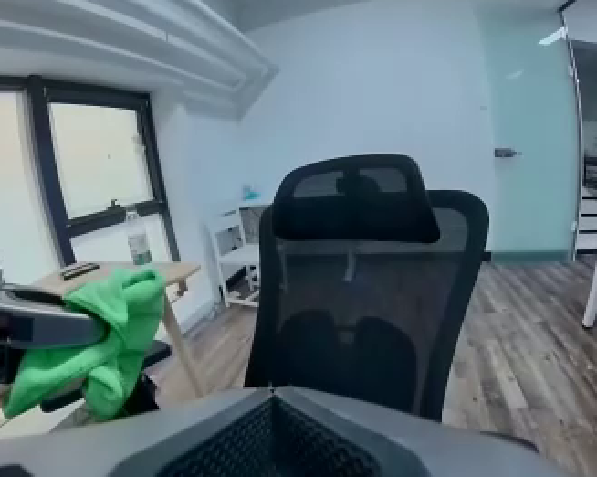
The depth of the cloth at 123,318 is 0.19 meters.
Between the chair at 367,289 and the spot at pixel 157,66, the lens is nearest to the chair at 367,289.
Taking the spot at pixel 298,229 as the reference, the spot at pixel 377,64 is farther away by 1.65 meters.
Looking through the camera, the spot at pixel 364,351 is about 0.53 meters away.
The z-distance from the camera to the spot at pixel 521,161 is 2.11 meters.
